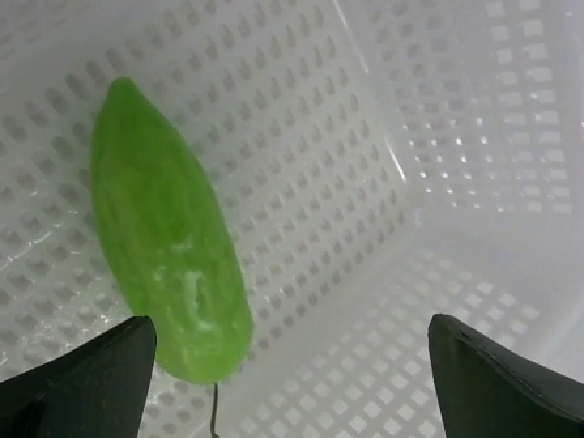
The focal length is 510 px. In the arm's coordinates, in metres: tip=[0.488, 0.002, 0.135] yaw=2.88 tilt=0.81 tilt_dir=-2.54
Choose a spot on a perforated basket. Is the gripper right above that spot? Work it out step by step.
Perforated basket: at (489, 107)
Going straight down, the gripper lands at: (210, 281)
Gap right in the image ~ 0.148 m
Gap up in the image ~ 0.062 m
Image right, in the arm's axes = (cos(yaw), sin(yaw)) = (cos(2.88), sin(2.88)) = (-0.966, 0.259)
Image up, in the arm's axes = (-sin(yaw), cos(yaw)) = (-0.259, -0.966)
Move = gap right * image right + gap up * image up = 0.148 * (-0.966, 0.259) + 0.062 * (-0.259, -0.966) = (-0.159, -0.022) m
Goal = tip + move = (0.488, 0.002) + (-0.159, -0.022) = (0.329, -0.020) m
Distance to move = sqrt((-0.159)**2 + (-0.022)**2) = 0.161 m
Lined up (within 0.02 m)? 0.161 >= 0.02, so no
